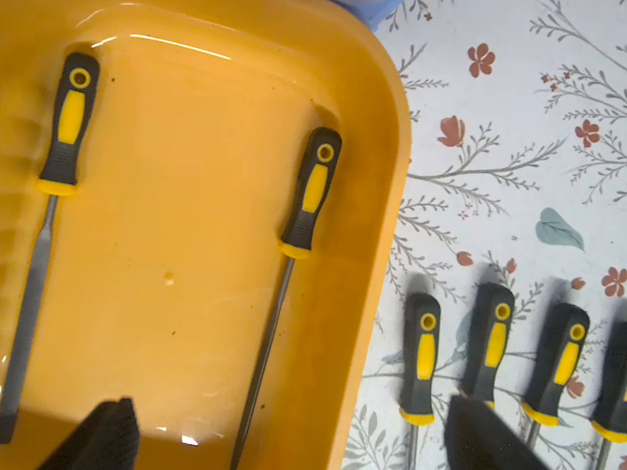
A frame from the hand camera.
### depth from camera for the shallow mustard-yellow plastic storage box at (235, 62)
Measure in m.
0.218

### Could you tell me how far to the left or right the shallow mustard-yellow plastic storage box is from the fingers, in m?
0.024 left

### Looking at this wrist-camera photo, should the end effector go up or down to be pointed right at the shallow mustard-yellow plastic storage box?
up

